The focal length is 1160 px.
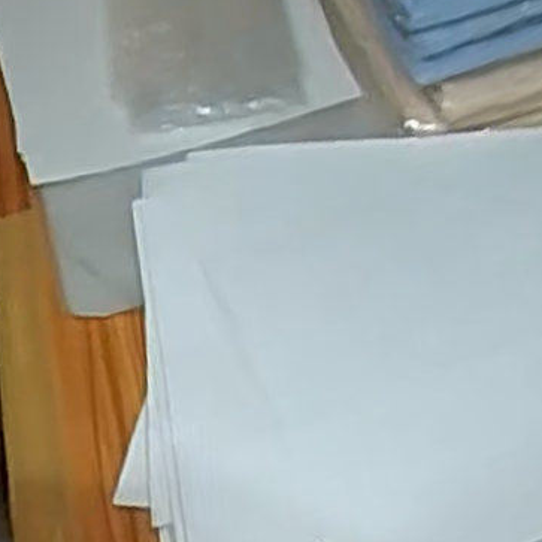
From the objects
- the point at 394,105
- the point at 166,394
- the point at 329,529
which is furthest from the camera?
the point at 394,105

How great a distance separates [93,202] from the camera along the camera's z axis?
660 millimetres

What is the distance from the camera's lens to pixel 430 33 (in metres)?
0.603

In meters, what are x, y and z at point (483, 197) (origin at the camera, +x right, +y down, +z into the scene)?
(0.111, -0.038, 0.600)

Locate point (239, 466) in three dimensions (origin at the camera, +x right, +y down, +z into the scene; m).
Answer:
(-0.014, 0.088, 0.539)

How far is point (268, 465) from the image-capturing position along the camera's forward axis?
21.19 inches

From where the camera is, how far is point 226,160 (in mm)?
652

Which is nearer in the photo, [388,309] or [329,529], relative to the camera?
[329,529]

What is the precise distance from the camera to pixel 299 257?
600 millimetres

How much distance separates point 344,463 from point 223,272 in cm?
12.7

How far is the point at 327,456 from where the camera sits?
0.538m

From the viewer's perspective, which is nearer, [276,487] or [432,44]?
[276,487]

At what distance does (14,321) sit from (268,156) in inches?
6.50

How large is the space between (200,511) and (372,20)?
0.993 feet

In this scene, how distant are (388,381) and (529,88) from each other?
0.194m

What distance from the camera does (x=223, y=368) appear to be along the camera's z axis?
0.574 m

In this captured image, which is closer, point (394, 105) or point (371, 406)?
point (371, 406)

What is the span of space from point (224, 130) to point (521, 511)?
0.301 metres

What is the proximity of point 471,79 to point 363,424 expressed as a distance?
0.667 feet

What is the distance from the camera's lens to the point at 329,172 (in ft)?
2.057

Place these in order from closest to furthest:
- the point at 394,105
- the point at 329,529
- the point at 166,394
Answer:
the point at 329,529 → the point at 166,394 → the point at 394,105

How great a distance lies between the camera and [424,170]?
0.617 metres

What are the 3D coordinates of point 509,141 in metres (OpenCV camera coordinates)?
(0.130, -0.070, 0.620)
